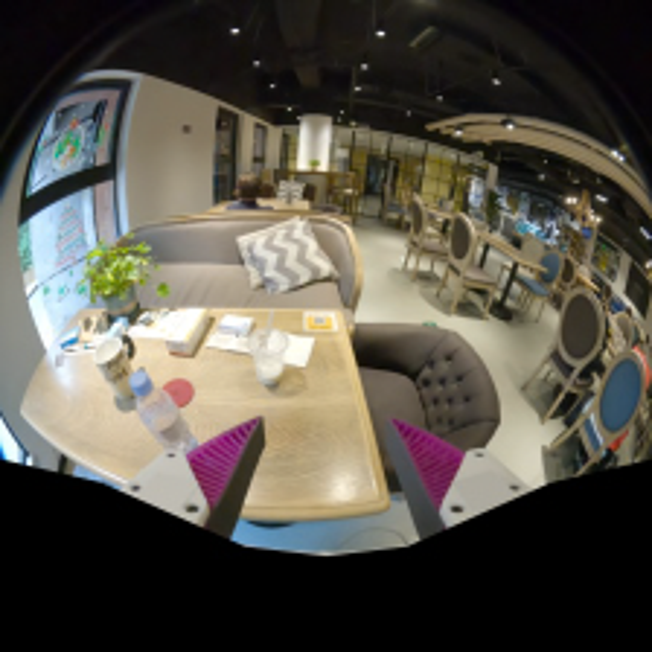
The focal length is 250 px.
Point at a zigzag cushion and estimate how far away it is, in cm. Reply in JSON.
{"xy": [286, 257], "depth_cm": 136.1}
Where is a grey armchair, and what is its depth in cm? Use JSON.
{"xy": [432, 374], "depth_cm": 88.6}
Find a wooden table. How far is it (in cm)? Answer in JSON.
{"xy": [292, 423], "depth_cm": 48.5}
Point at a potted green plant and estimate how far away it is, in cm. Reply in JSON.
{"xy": [117, 280], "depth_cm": 60.0}
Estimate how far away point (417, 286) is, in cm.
283.7
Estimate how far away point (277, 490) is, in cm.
36.1
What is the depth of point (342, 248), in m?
1.436
